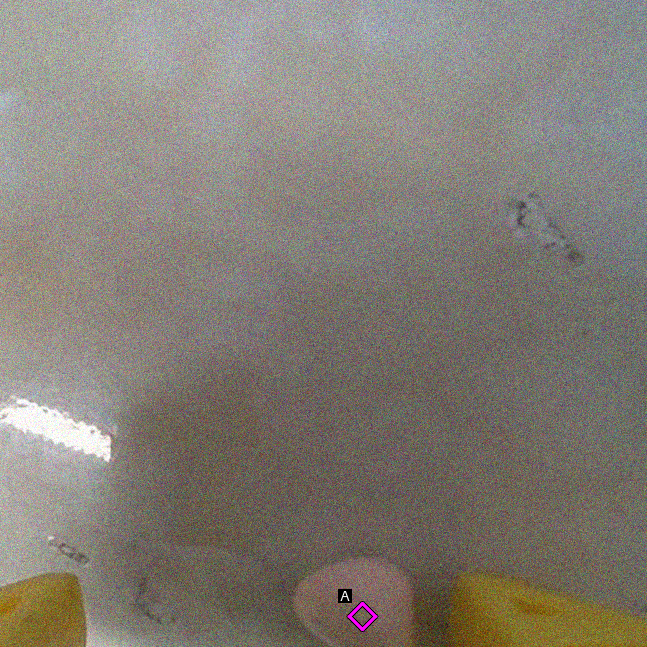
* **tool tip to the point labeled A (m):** 0.014
